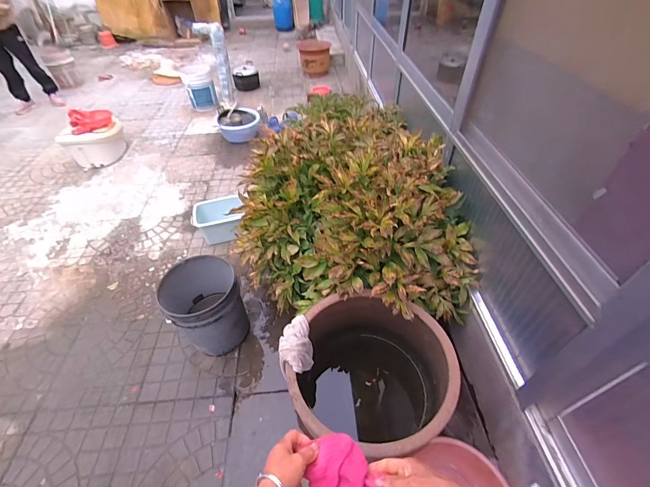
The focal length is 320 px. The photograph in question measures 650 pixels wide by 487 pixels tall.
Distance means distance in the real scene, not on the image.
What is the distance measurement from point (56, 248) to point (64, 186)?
65.5 centimetres

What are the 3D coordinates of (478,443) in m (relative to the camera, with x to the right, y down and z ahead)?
(0.560, 0.730, 1.157)

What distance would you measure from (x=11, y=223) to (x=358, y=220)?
91.65 inches

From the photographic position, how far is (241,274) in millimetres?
1679

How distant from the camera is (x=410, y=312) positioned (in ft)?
3.415

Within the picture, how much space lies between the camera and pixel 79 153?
2294mm

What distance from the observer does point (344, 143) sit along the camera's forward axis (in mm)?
1434

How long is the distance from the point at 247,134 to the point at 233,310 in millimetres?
1740

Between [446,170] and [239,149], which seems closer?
[446,170]

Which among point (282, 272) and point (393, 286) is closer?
point (393, 286)

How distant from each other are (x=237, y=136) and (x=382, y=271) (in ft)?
6.402

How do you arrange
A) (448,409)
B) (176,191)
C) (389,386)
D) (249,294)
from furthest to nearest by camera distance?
1. (176,191)
2. (249,294)
3. (389,386)
4. (448,409)

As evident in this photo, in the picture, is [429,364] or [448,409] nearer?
[448,409]

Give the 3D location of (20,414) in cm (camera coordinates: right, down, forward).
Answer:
(-119.5, 67.3, 124.7)

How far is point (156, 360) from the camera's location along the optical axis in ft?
4.548

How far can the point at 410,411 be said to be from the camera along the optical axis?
140.1cm

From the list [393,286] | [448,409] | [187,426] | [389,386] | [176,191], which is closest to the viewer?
[448,409]

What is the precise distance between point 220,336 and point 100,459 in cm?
57.6

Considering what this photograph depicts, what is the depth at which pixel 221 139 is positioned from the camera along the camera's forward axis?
270.2 cm

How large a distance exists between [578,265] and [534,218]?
0.503 feet

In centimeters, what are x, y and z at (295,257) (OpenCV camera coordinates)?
(-11.7, 5.7, 127.0)

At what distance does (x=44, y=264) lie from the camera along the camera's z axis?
70.63 inches

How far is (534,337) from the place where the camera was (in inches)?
41.15
